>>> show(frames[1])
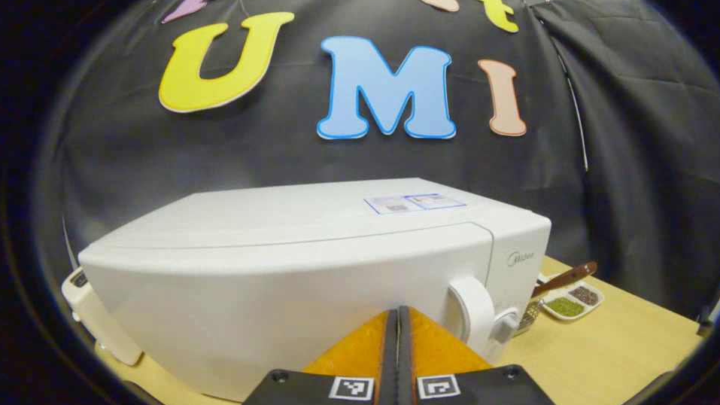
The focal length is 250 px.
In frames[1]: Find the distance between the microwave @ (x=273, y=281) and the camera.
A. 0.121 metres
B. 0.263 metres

A

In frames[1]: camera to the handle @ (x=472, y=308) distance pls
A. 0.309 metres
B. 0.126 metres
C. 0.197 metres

B

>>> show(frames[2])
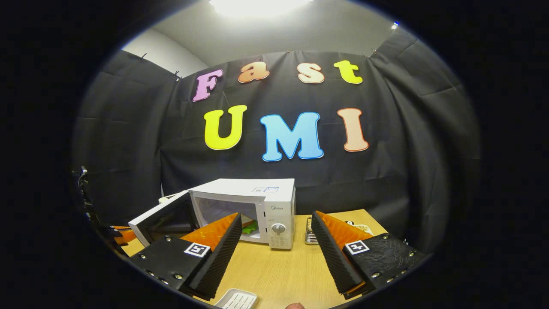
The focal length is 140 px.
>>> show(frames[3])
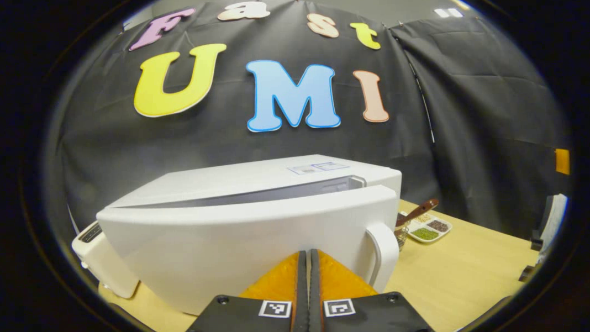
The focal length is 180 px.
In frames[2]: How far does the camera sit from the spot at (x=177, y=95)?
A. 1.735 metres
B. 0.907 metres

B

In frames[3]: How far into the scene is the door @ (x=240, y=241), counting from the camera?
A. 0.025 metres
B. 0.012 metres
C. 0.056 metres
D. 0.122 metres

D

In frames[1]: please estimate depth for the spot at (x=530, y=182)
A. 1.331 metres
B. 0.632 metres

B

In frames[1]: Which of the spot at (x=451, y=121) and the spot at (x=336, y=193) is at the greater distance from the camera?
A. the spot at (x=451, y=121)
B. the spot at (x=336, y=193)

A

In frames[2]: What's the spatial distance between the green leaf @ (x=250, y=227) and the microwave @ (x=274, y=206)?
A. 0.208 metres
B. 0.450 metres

A

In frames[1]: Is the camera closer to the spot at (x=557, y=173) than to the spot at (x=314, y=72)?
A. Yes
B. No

B

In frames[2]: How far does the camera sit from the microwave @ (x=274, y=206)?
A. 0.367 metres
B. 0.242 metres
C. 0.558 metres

A

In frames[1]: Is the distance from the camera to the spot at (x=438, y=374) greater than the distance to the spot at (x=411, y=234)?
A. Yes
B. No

B

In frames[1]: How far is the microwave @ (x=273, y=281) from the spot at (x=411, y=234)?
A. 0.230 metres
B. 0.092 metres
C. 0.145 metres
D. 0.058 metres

B

